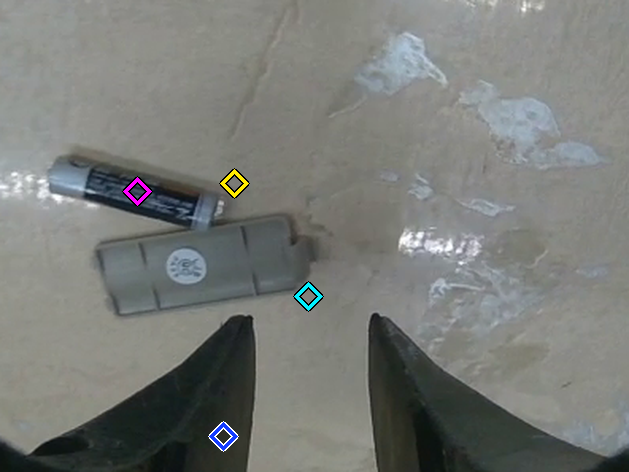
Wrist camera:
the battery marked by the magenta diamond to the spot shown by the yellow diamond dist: 1.0 inches
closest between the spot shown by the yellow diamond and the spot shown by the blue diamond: the spot shown by the blue diamond
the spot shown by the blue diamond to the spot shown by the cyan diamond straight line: 3.6 inches
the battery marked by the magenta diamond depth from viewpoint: 6.4 inches
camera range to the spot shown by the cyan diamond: 7.2 inches
